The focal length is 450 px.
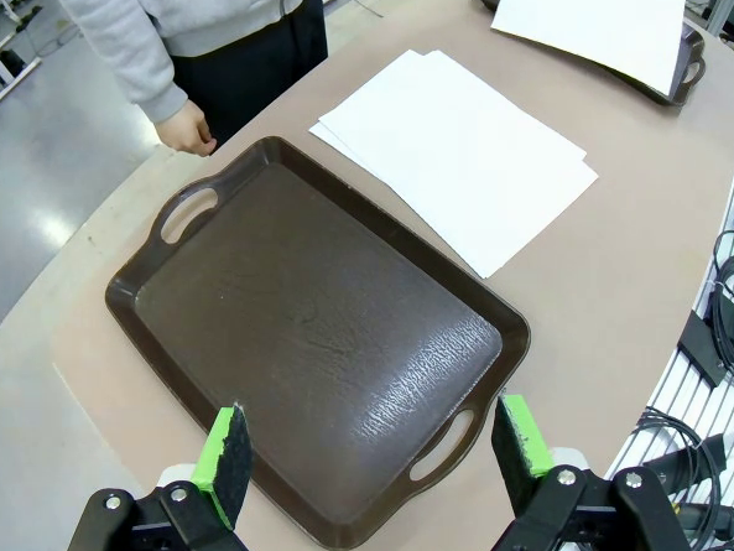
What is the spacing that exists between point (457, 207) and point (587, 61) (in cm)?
36.8

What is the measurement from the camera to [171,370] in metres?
0.44

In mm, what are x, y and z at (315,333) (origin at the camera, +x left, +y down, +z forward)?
(53, 60, 454)

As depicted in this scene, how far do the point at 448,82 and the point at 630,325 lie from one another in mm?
397

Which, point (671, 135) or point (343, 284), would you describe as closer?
point (343, 284)

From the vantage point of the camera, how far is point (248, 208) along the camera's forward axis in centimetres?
51.5

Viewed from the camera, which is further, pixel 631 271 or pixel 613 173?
pixel 613 173

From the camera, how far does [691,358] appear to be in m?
0.54

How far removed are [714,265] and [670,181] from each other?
0.22 meters

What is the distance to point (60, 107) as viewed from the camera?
197.8 centimetres

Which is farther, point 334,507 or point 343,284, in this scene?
point 343,284

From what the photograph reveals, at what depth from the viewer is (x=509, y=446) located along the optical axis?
0.12 m

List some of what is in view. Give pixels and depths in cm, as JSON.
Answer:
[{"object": "dark brown plastic tray", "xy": [311, 331], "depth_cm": 45.5}]

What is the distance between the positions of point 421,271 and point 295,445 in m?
0.22

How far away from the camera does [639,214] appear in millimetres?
488

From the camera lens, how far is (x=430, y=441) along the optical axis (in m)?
0.41

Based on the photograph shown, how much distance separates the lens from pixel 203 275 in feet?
1.60

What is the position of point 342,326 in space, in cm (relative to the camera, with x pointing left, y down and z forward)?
(2.5, 5.2, 45.5)
